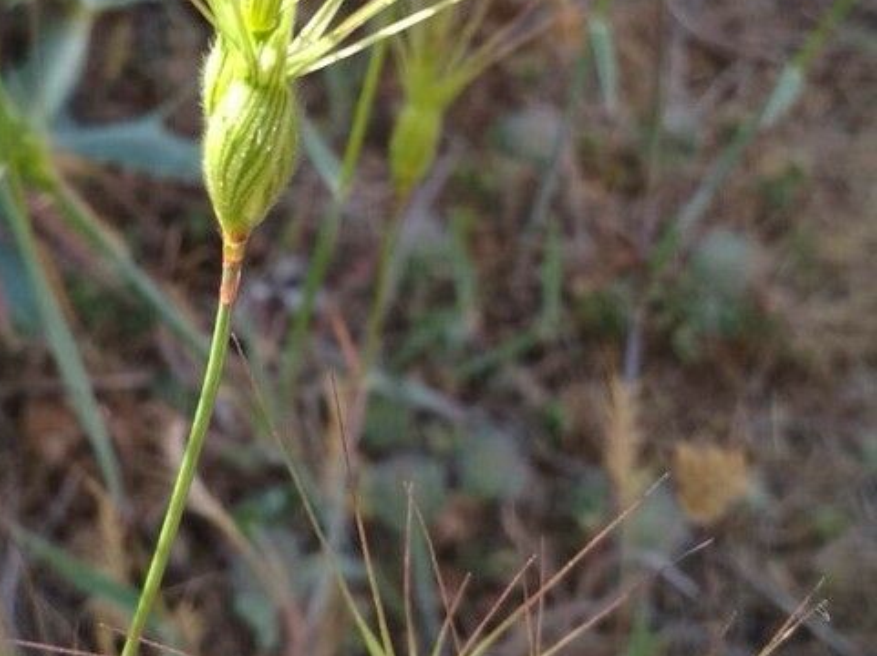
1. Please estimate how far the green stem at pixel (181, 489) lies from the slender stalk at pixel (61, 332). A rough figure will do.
They're about 2 in apart.
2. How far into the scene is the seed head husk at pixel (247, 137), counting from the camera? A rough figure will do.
The depth is 5 in.
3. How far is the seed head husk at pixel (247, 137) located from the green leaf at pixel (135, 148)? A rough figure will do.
4 in or so.
